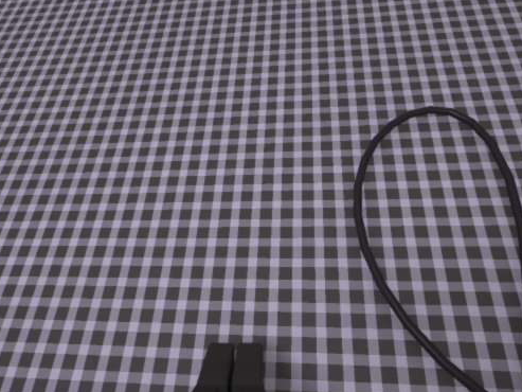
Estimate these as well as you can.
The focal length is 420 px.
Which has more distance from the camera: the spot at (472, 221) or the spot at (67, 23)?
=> spot at (67, 23)
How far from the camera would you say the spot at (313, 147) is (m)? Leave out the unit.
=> 0.22
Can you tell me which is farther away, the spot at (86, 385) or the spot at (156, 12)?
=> spot at (156, 12)
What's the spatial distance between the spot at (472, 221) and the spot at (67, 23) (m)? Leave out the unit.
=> 0.30
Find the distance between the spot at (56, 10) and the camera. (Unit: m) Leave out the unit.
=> 0.32
